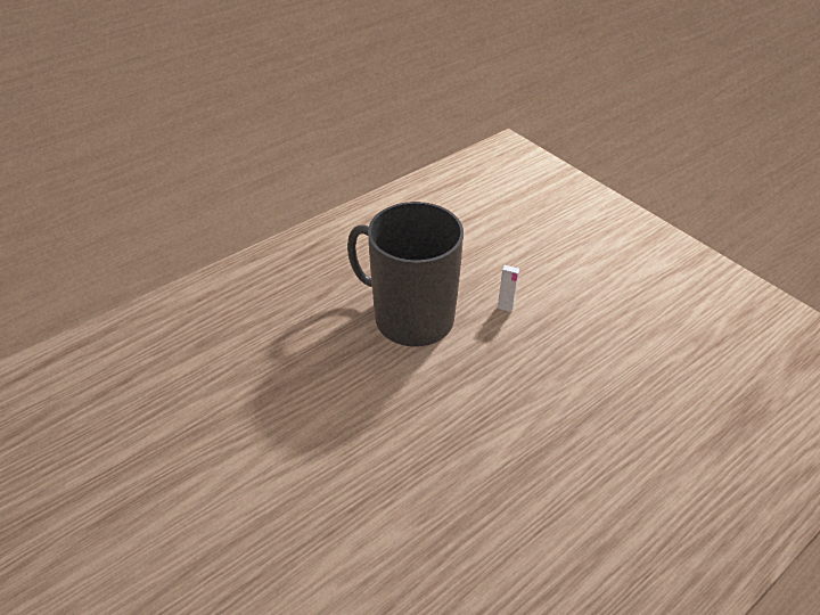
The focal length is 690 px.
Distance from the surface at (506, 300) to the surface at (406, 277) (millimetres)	158
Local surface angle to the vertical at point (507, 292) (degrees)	0
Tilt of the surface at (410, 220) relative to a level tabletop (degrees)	89
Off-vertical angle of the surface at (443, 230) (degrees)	1
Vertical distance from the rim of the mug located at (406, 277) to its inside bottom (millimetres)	125
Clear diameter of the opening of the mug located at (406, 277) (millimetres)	92
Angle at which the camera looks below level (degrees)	45
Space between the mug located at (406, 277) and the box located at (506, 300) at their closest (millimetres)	50
